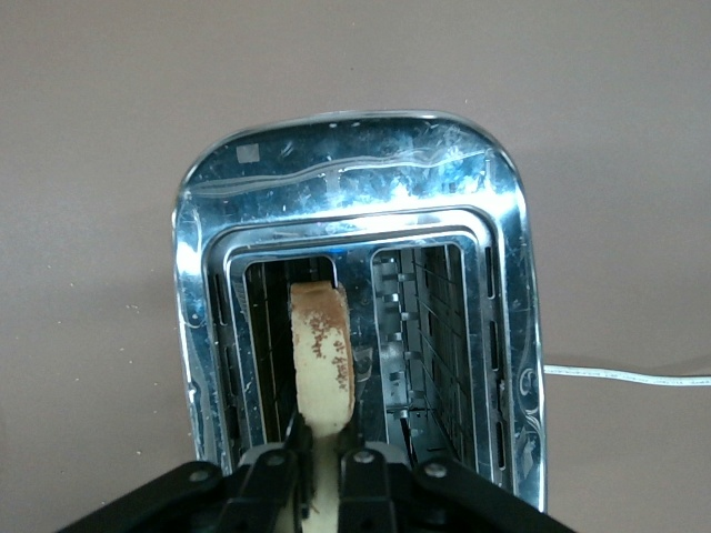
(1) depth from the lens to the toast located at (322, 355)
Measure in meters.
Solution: approximately 0.142 metres
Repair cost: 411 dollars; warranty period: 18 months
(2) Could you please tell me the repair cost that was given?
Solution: The repair cost given is 411 dollars.
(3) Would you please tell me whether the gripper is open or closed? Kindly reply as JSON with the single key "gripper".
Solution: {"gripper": "closed"}
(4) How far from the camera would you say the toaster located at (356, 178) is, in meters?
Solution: approximately 0.168 metres
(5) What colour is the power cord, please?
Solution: White
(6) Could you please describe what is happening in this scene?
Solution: A black gripper is holding a slice of bread over a shiny metal toaster with two slots. The slice is at the left slot, while the right slot is empty. The toaster sits on a plain greyish-brown surface with a few crumbs scattered on it.
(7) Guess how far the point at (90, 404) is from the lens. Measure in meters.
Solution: approximately 0.363 metres
